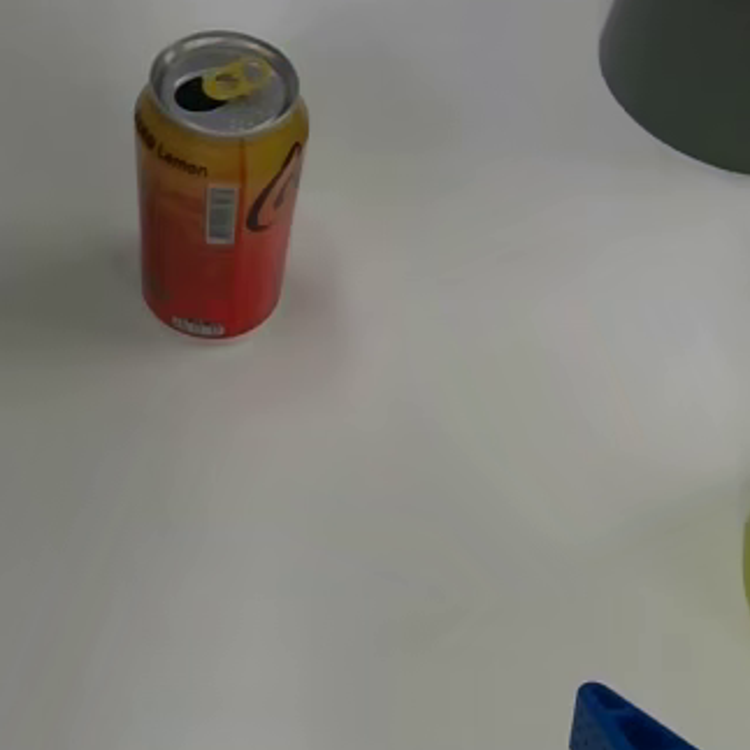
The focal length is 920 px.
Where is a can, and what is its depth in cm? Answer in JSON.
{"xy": [219, 140], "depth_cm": 31.8}
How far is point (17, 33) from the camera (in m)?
0.503
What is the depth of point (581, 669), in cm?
36.2
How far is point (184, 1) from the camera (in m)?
0.531
